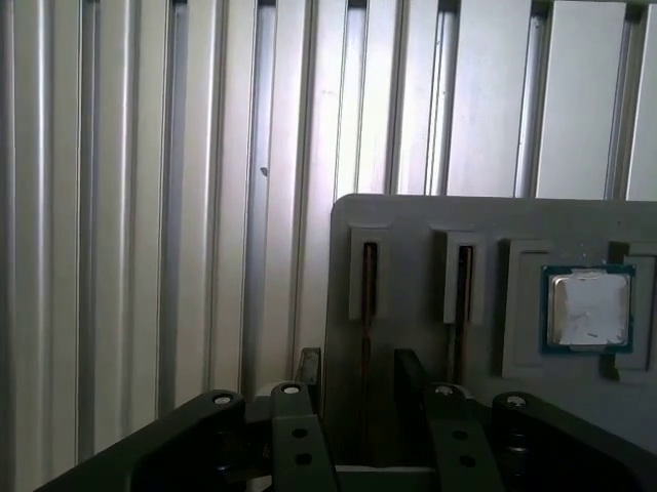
**Estimate the true distance between the ram at <368, 298> and the grey holder at <411, 220>.**
around 3.8 centimetres

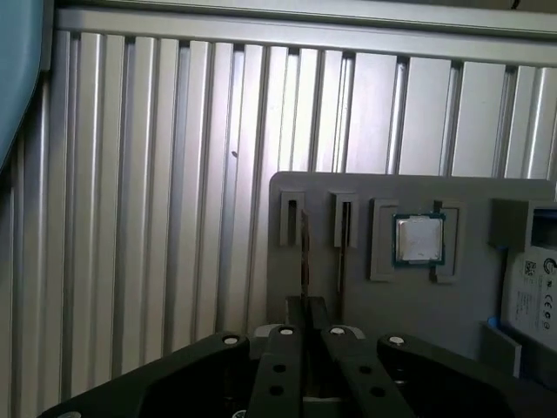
**Estimate the true distance between the point at <243, 17> and the point at <365, 92>.**
around 10.5 centimetres

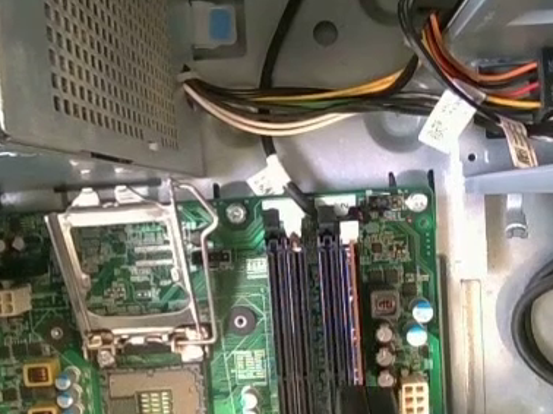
**Estimate the true distance between the processor socket at <158, 407> and the ram at <354, 312>.**
around 9.5 centimetres

